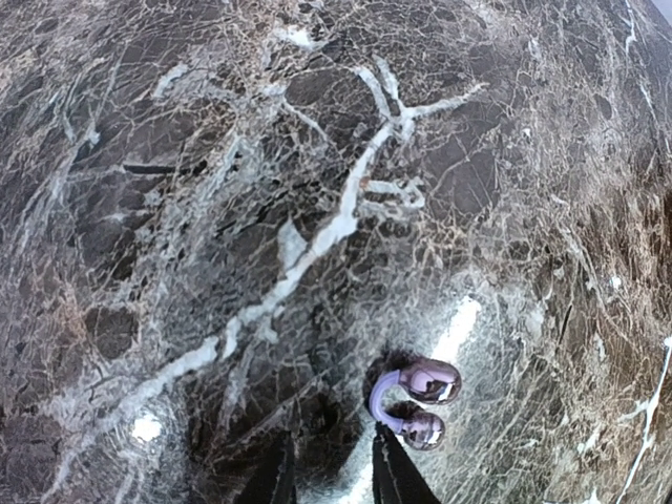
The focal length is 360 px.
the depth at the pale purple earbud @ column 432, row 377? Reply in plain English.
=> 101 mm from the camera.
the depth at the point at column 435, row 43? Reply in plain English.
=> 125 mm from the camera.
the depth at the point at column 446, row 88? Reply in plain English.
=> 123 mm from the camera.
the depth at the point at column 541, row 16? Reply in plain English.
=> 146 mm from the camera.
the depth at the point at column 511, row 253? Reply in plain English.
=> 121 mm from the camera.
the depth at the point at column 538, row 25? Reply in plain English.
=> 143 mm from the camera.
